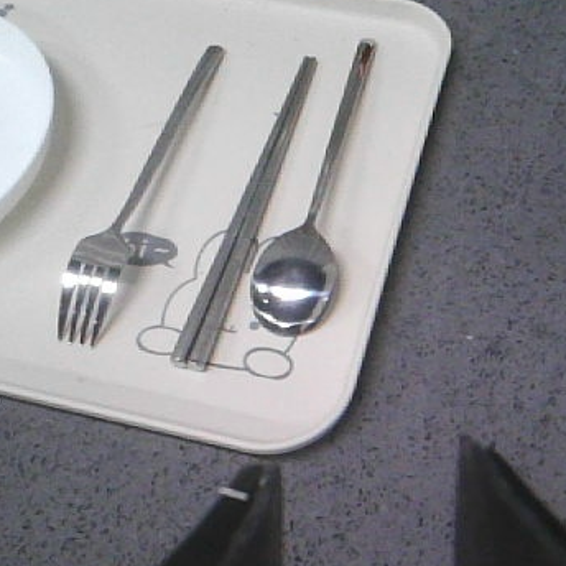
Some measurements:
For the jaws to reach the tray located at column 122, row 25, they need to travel 136 millimetres left, 54 millimetres up and 377 millimetres forward.
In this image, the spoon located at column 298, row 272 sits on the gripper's left.
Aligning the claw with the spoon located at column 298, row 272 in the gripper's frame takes 30 millimetres left and 42 millimetres down.
